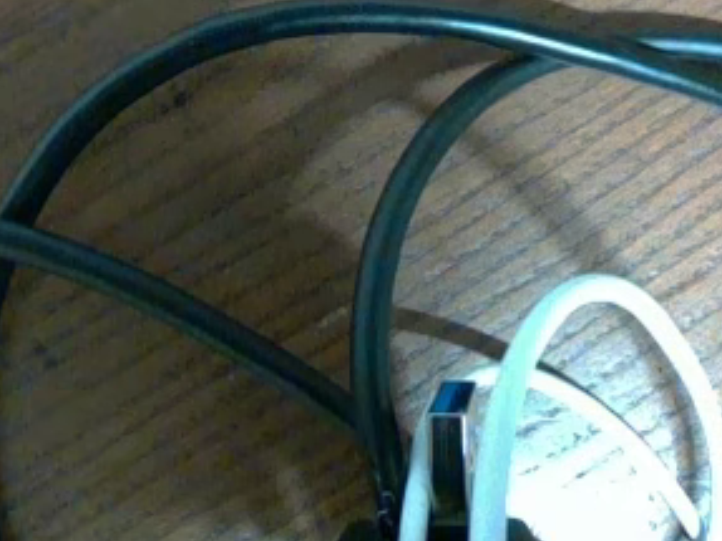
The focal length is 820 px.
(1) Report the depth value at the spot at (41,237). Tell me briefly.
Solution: Close to 108 millimeters.
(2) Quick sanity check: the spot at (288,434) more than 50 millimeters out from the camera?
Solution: Yes.
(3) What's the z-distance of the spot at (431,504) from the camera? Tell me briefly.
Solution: 94 millimeters.
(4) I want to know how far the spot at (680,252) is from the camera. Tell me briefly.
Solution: About 119 millimeters from the camera.
